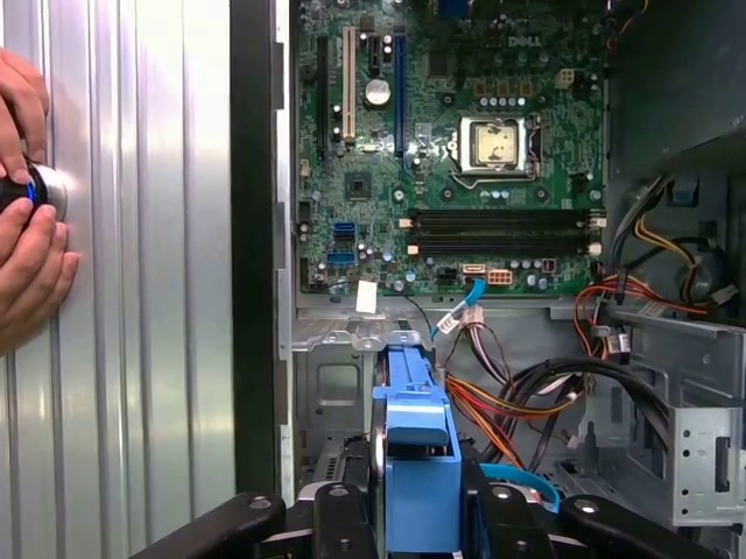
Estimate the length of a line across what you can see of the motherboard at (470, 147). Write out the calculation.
Physical span ≈ 24.5 cm
Edge pixels: (298, 147), (604, 147)
Apparent span = 604 - 298 = 306 px
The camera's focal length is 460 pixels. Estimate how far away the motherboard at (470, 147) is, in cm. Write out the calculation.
Depth = focal length * physical span / apparent span = 460 * 24.5 / 306 = 36.8 cm
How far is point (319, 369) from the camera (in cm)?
39.1
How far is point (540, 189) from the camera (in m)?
0.369
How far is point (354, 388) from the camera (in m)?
0.391
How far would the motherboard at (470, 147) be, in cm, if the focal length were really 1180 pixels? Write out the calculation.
Depth = focal length * physical span / apparent span = 1180 * 24.5 / 306 = 94.5 cm
